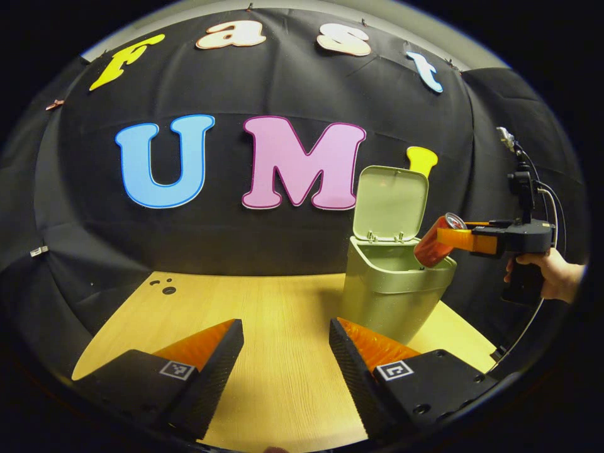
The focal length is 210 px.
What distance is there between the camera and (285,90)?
0.455m

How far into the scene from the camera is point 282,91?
0.453 meters

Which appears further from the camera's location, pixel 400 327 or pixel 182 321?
pixel 182 321

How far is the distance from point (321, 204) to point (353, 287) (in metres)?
0.305

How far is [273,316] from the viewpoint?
52.8 cm

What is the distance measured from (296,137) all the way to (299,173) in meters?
0.118

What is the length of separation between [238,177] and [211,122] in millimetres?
198

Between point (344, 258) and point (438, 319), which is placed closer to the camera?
point (438, 319)

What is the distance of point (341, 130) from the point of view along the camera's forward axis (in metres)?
0.533

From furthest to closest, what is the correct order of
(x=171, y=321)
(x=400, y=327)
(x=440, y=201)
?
1. (x=440, y=201)
2. (x=171, y=321)
3. (x=400, y=327)

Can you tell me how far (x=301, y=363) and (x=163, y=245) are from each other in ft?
1.985

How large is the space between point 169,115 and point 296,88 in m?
0.374

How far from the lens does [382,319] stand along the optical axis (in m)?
0.341

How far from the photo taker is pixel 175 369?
0.054 metres

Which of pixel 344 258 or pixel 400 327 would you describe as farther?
pixel 344 258

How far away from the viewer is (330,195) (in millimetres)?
606

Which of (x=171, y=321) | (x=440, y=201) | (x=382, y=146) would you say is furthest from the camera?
(x=440, y=201)

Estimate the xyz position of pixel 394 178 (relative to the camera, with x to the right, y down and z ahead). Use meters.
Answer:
(0.226, -0.131, 0.443)

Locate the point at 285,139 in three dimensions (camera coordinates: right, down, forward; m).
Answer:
(-0.039, -0.270, 0.507)

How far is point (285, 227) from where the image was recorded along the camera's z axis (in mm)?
636

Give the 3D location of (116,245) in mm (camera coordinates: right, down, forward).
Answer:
(-688, 72, 510)

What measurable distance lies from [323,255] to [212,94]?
2.294 ft

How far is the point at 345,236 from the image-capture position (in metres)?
0.696
